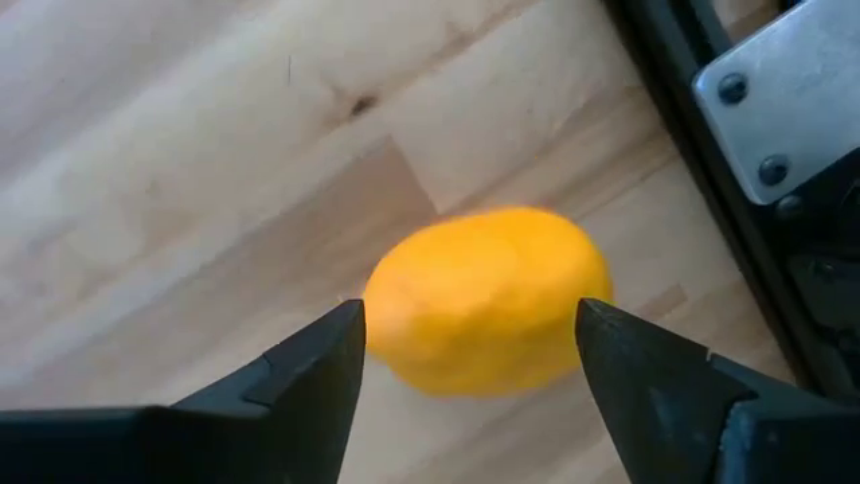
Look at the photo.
Please estimate how far the lemon lies ahead of the gripper tips along its pointing axis. (Unit: m) No need to be exact.

0.02 metres

